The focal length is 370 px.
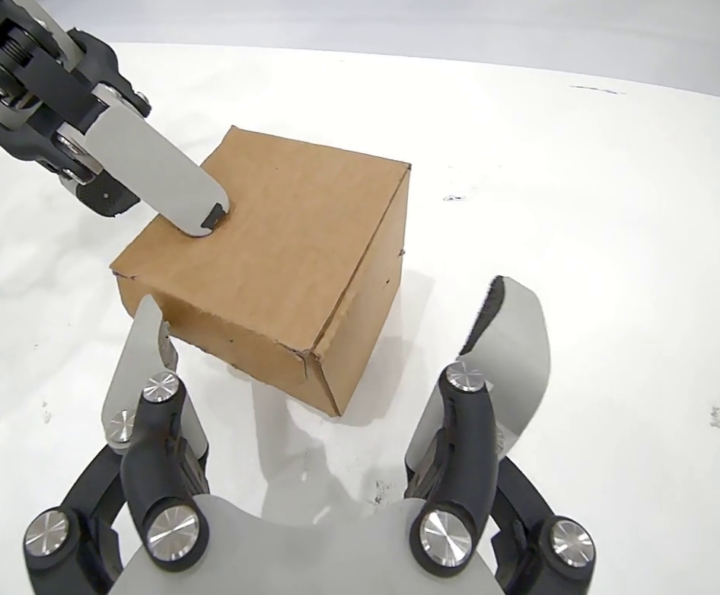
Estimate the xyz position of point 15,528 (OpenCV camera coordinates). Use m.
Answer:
(-0.166, 0.112, 0.154)

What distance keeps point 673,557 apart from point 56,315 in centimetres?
33.2

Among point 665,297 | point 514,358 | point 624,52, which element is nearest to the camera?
point 514,358

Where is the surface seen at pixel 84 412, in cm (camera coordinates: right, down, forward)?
(-14.9, 6.2, 18.0)

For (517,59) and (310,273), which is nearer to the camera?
(310,273)

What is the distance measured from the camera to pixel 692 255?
0.199 metres

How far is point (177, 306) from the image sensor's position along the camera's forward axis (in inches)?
4.57

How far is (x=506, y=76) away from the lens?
0.284 m

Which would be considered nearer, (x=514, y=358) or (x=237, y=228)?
(x=514, y=358)

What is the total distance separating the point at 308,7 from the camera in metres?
1.727

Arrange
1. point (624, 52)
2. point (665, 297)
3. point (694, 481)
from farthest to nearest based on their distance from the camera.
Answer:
point (624, 52)
point (665, 297)
point (694, 481)

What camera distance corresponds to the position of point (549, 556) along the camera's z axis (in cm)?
7.0

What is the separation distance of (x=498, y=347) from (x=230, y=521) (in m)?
0.064

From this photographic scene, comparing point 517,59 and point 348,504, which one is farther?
point 517,59

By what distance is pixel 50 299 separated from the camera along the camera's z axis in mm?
217

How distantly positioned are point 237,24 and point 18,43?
213.6cm

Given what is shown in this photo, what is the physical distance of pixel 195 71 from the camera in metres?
0.333

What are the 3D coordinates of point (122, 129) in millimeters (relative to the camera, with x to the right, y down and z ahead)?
(-76, -53, 105)

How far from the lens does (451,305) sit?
0.643ft

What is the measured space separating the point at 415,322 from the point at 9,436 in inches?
8.87

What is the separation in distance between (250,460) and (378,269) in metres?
0.106

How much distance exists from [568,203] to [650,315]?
7.6cm

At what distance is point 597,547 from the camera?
0.143 metres
